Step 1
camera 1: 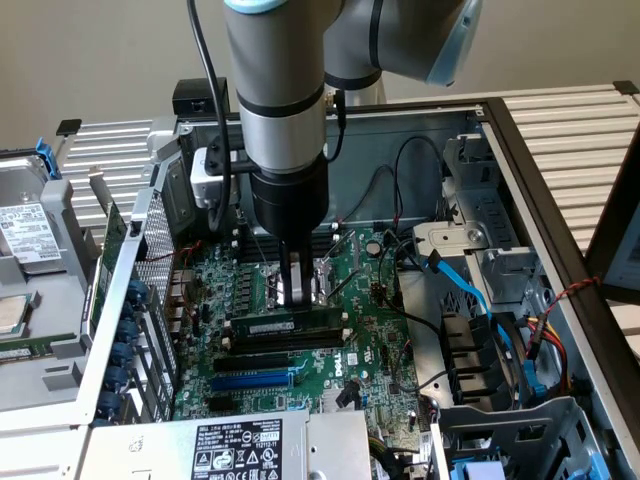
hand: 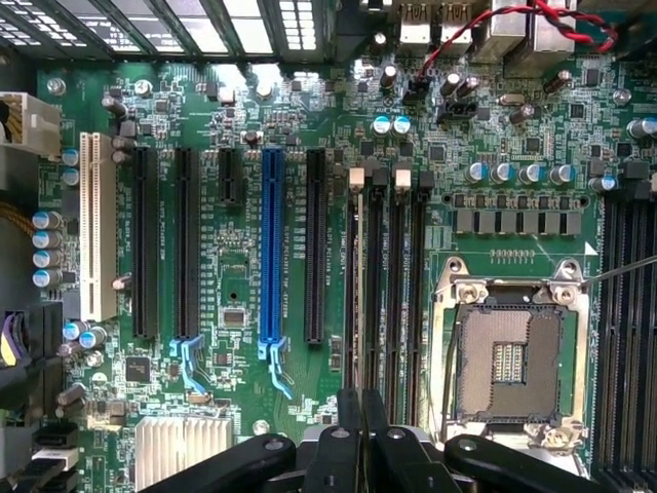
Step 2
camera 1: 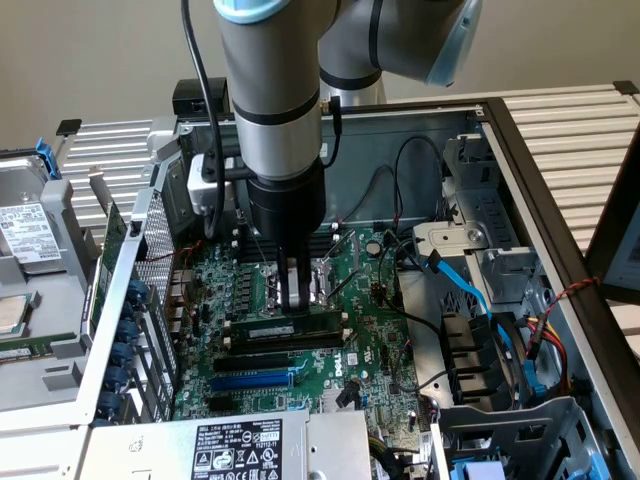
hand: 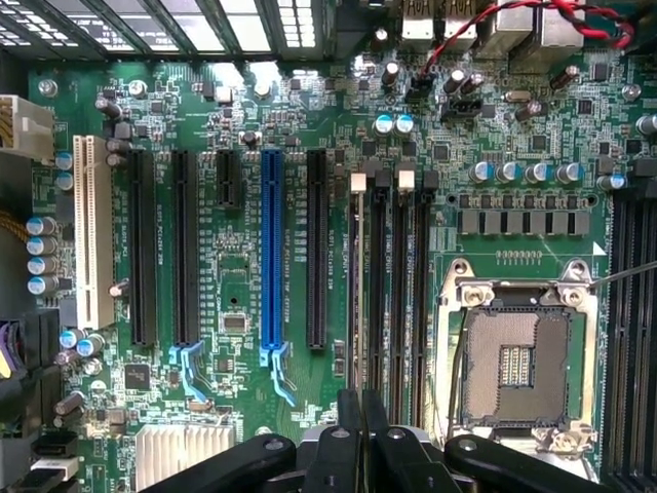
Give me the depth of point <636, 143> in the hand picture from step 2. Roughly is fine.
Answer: About 19 cm.
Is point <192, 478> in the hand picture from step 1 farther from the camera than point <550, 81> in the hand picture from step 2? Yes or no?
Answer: No.
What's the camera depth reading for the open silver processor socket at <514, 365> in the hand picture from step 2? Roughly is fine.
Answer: About 19 cm.
